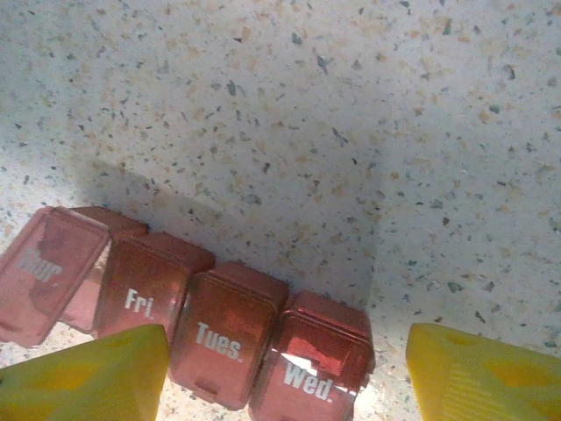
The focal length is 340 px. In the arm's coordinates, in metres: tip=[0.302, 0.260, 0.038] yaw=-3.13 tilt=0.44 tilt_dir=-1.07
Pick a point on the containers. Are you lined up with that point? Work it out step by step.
Containers: at (219, 333)
Spot straight below the gripper: (288, 338)
Error right in the picture: about -0.021 m
Error up in the picture: about -0.001 m
Picture right, in the arm's axes = (cos(yaw), sin(yaw)) = (cos(-3.13), sin(-3.13)) = (-1.000, -0.012)
Picture up, in the arm's axes = (-sin(yaw), cos(yaw)) = (0.012, -1.000)
Move = error right * picture right + error up * picture up = -0.021 * (-1.000, -0.012) + (-0.001) * (0.012, -1.000) = (0.021, 0.001) m
Goal = tip + move = (0.302, 0.260) + (0.021, 0.001) = (0.323, 0.261) m
Length of the move = sqrt(0.021^2 + 0.001^2) = 0.021 m
Lined up (within 0.02 m)? 0.021 >= 0.02, so no
